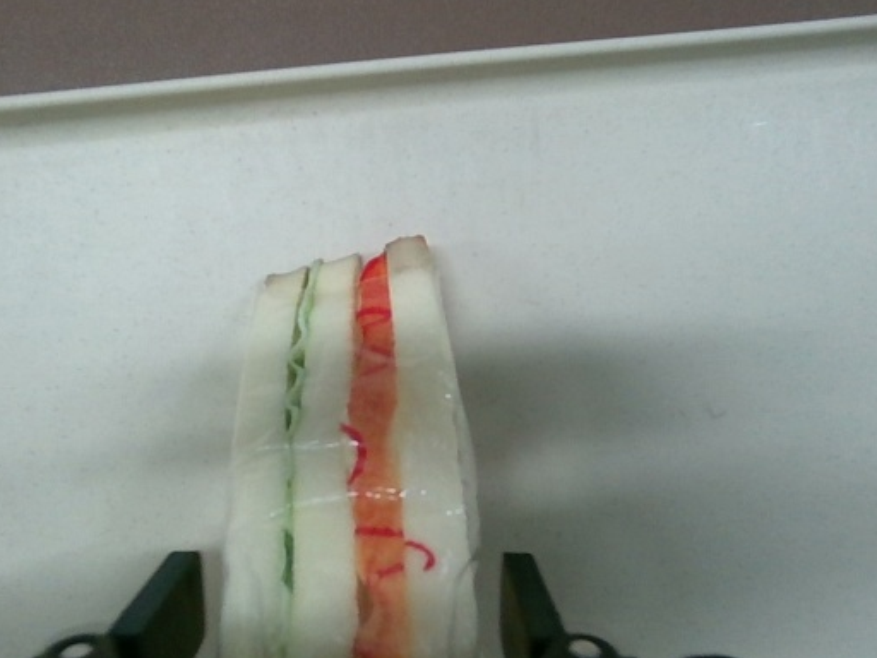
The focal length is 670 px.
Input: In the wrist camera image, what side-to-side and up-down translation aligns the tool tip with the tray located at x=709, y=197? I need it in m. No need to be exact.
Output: Right by 0.10 metres, up by 0.09 metres
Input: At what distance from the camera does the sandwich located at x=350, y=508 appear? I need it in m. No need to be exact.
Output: Around 0.12 metres
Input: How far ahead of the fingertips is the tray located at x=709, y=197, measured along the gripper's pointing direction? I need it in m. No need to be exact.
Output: Around 0.04 metres
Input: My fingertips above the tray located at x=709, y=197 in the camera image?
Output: No
